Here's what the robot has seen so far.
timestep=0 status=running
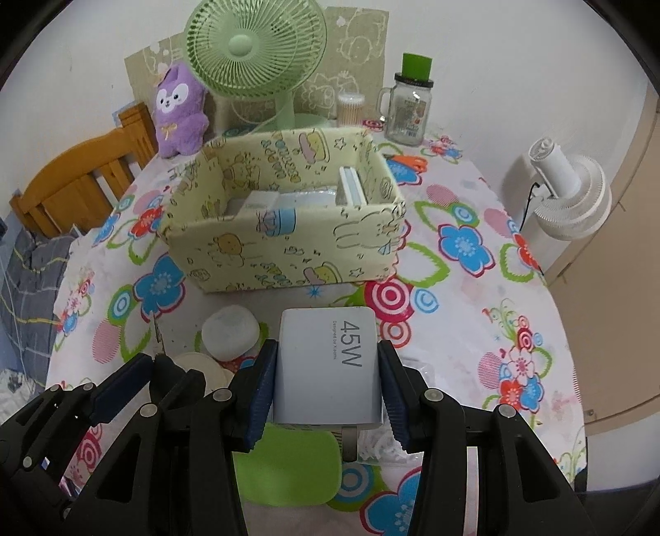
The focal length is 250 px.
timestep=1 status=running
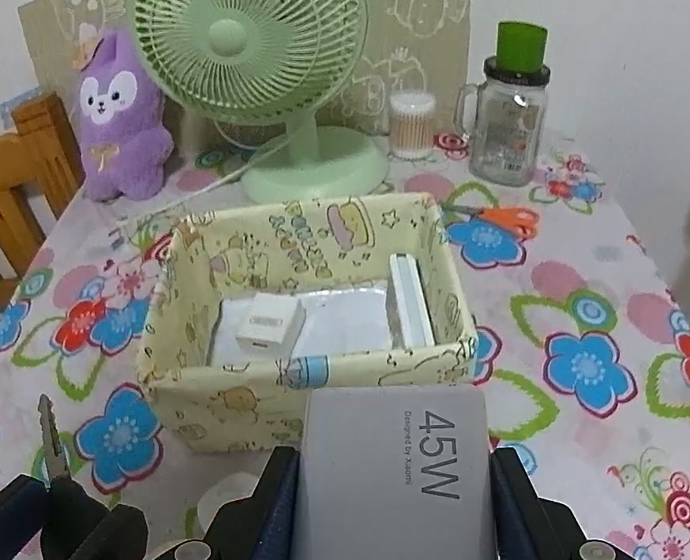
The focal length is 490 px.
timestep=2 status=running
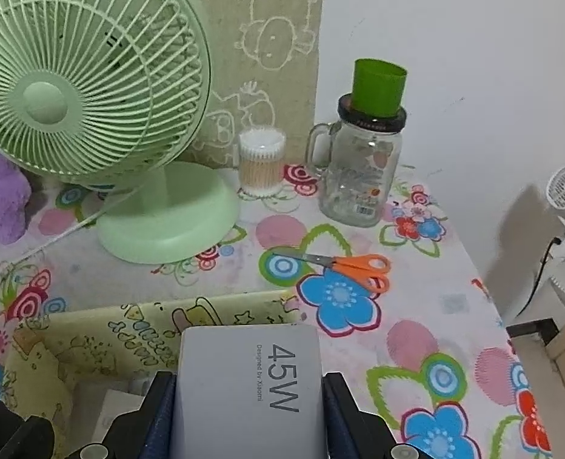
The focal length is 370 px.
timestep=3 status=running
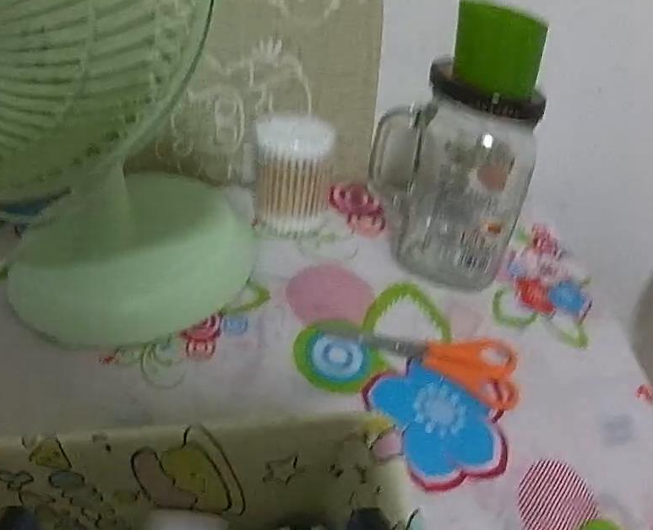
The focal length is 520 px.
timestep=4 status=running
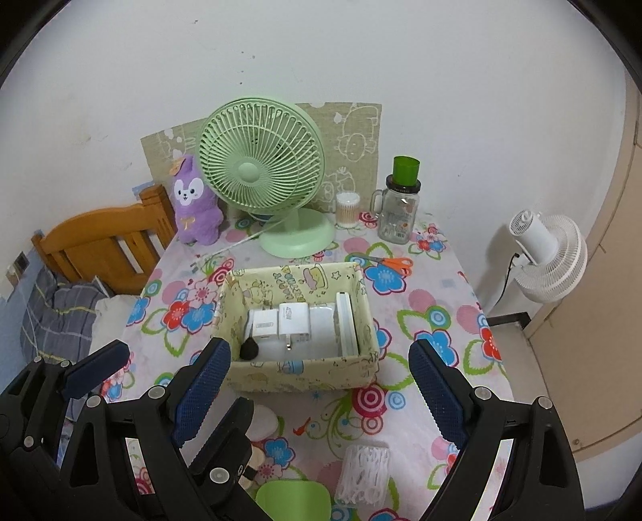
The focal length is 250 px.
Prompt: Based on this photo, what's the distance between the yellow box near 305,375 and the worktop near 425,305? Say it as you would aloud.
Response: Twenty-six centimetres

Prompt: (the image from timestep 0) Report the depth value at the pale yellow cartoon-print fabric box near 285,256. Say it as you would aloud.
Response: Twenty centimetres

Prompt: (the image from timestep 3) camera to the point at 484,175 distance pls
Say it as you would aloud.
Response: Thirty centimetres

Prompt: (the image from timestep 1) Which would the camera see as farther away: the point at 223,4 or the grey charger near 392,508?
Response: The point at 223,4

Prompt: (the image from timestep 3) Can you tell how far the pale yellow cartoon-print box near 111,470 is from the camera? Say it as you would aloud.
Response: Fourteen centimetres

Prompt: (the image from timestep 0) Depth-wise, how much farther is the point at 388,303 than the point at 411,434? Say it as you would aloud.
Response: Eighteen centimetres

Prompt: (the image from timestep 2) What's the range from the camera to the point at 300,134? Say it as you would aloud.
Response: Fifty centimetres

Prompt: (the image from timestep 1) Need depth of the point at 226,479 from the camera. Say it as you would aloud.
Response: Twenty-nine centimetres

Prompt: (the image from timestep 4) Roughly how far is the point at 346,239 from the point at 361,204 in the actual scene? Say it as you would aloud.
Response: Thirteen centimetres

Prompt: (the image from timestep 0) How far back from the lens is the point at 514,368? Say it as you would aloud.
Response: Nineteen centimetres

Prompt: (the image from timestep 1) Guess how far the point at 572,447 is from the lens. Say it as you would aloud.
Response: Thirty centimetres

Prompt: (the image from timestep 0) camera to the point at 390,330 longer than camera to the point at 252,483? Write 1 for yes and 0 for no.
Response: 1

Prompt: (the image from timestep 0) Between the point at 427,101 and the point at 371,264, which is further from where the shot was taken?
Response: The point at 427,101

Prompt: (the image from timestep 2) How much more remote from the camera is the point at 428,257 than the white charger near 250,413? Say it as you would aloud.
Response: Thirty-one centimetres

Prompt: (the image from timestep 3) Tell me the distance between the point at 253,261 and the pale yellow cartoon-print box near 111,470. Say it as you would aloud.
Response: Twenty-two centimetres

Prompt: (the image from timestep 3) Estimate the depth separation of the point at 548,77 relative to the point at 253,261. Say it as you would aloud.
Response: Eight centimetres

